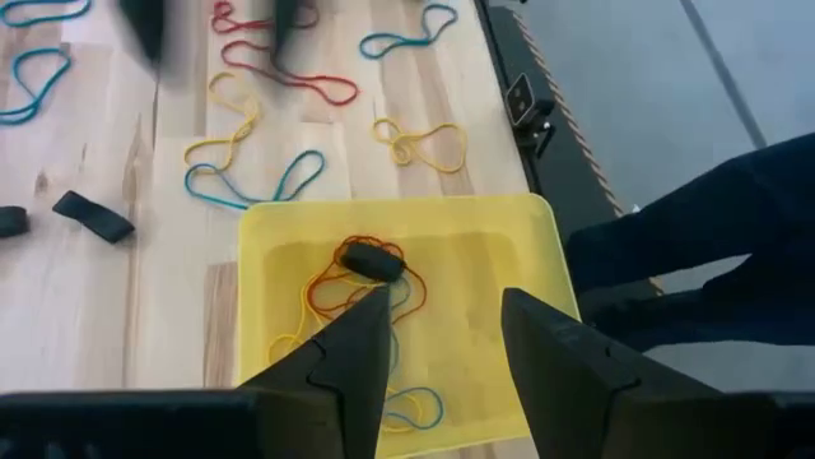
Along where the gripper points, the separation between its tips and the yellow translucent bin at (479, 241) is 285 millimetres.
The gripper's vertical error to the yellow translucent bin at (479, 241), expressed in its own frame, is 90 millimetres down.
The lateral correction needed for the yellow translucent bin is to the right.
